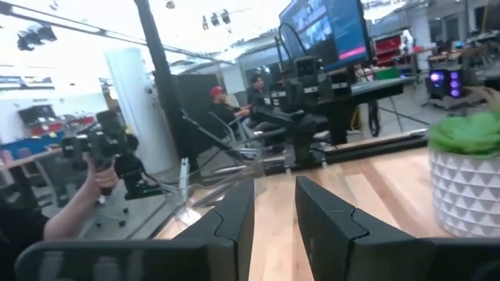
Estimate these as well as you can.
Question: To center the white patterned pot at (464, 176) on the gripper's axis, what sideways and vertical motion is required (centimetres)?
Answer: 26.0 centimetres to the right / 9.8 centimetres down

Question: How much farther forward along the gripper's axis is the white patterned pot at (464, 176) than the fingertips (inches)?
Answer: 7.4 inches

